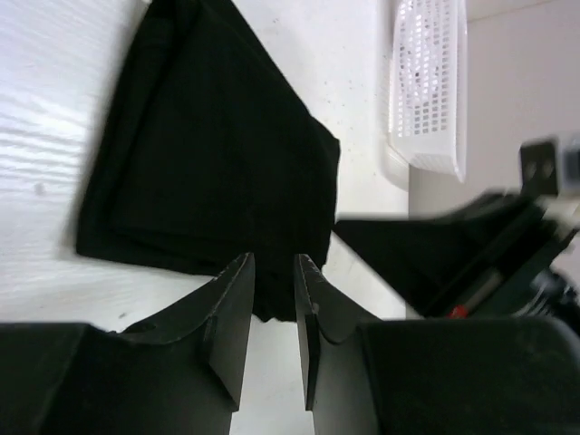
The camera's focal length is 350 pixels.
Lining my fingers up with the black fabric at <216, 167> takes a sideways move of 38 mm to the left.
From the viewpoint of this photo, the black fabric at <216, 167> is 223 mm away.
